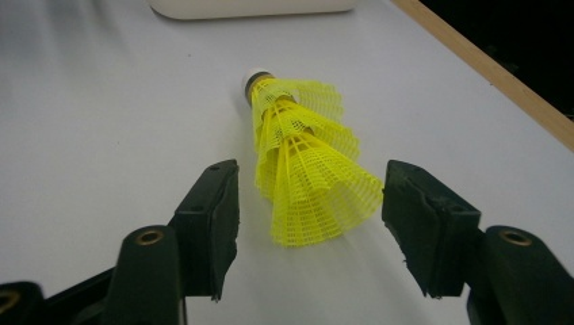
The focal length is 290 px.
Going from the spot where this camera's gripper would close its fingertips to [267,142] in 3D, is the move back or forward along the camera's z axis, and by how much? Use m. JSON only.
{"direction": "forward", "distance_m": 0.049}

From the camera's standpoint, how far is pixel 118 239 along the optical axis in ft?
0.51

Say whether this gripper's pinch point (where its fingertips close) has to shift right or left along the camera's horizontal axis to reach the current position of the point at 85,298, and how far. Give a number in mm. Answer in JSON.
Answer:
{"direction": "left", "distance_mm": 51}

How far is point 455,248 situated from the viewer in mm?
71

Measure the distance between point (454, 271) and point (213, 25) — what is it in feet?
0.94

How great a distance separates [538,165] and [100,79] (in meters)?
0.37

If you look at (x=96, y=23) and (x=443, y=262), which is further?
(x=96, y=23)

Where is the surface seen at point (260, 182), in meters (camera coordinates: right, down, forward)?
(-0.014, 0.011, 0.168)

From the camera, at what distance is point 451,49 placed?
1.255ft

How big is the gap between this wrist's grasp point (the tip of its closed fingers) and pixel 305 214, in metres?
0.07

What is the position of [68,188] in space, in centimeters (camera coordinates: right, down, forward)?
(-12.4, 1.5, 16.6)

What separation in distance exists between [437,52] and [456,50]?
68 mm

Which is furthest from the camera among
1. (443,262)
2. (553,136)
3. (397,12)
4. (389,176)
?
(397,12)

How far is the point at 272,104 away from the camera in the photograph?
0.18m

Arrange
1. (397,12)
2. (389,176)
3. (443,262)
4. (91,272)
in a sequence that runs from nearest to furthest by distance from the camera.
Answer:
(443,262) < (389,176) < (91,272) < (397,12)

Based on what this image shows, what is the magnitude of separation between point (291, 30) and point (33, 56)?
0.22 metres

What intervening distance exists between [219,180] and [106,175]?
0.413ft

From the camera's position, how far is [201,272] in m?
0.07

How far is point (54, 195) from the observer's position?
16.2 centimetres

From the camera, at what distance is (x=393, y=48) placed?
0.32 metres

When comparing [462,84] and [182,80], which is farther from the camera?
[462,84]

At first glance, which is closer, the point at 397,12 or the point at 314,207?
the point at 314,207

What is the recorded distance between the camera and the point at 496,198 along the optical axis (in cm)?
22.8

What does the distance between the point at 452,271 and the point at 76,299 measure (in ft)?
0.28

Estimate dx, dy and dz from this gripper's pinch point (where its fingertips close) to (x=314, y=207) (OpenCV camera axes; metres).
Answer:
(0.008, 0.019, 0.067)

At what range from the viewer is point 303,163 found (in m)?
0.15

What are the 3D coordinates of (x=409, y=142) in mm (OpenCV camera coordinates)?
(102, -17, 243)
